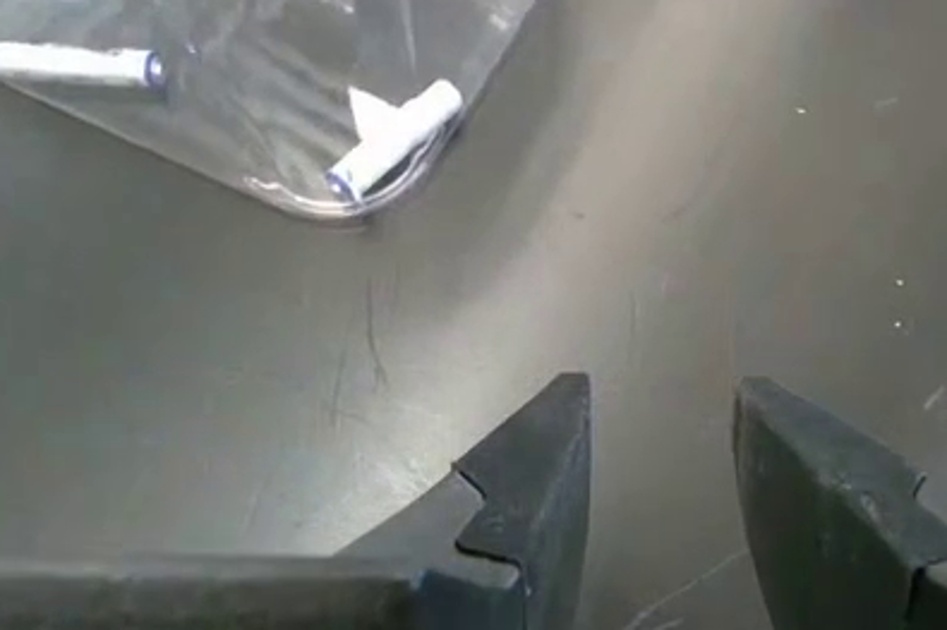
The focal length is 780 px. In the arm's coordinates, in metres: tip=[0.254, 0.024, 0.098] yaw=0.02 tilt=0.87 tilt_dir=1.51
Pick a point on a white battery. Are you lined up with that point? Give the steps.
White battery: pixel (41, 63)
Spot straight below the gripper: (597, 544)
Error right in the picture ≈ -0.161 m
Error up in the picture ≈ 0.125 m
Picture right, in the arm's axes = (cos(yaw), sin(yaw)) = (cos(0.02), sin(0.02)) = (1.000, 0.020)
Picture up, in the arm's axes = (-sin(yaw), cos(yaw)) = (-0.020, 1.000)
Move = error right × picture right + error up × picture up = -0.161 × (1.000, 0.020) + 0.125 × (-0.020, 1.000) = (-0.164, 0.122) m
New position = tip + move = (0.254, 0.024) + (-0.164, 0.122) = (0.090, 0.146) m
Distance to move = √((-0.164)² + 0.122²) = 0.204 m
Lined up (within 0.02 m)? 0.204 ≥ 0.02, so no
